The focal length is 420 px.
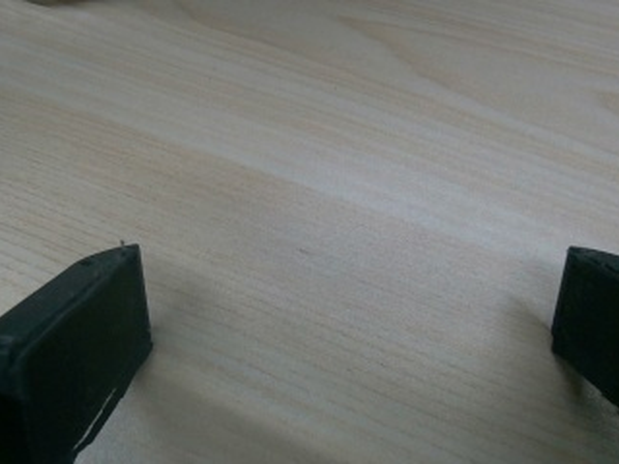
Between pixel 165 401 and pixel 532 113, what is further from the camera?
pixel 532 113

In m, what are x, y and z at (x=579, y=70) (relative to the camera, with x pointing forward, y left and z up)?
(0.137, -0.089, 0.053)

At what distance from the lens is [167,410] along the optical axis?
8.9cm

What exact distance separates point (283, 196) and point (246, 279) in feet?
0.083

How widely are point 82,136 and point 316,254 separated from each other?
0.079m

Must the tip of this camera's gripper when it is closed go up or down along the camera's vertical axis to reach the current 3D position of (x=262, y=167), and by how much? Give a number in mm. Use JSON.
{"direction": "up", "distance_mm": 27}

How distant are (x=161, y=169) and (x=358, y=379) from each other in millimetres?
77

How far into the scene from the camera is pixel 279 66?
0.137 meters

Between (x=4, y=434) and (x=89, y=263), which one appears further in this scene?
(x=89, y=263)

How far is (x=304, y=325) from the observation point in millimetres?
98

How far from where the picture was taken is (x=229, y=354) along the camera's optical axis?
9.5 centimetres

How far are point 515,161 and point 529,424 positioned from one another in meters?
0.070

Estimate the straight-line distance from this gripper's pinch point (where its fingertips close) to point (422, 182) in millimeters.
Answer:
31

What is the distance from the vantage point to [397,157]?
12.0 centimetres

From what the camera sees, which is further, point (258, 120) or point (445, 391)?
point (258, 120)

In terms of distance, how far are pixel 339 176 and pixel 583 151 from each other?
72 mm

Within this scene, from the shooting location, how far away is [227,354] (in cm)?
9.5

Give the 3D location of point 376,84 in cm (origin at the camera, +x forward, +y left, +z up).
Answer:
(13.3, -2.1, 4.7)

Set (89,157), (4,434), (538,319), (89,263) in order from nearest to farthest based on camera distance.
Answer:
1. (4,434)
2. (89,263)
3. (538,319)
4. (89,157)

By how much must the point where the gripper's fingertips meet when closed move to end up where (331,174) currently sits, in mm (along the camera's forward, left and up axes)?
(5, 3, 24)

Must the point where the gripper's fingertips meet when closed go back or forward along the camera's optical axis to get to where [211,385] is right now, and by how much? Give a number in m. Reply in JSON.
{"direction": "back", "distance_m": 0.021}

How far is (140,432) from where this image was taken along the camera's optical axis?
0.287 feet

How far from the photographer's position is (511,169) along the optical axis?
118 mm

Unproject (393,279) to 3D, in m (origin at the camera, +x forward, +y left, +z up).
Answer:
(0.103, -0.021, -0.012)

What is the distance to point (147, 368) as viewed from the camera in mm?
93

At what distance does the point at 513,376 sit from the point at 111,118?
129 mm

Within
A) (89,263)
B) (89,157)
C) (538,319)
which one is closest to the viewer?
(89,263)
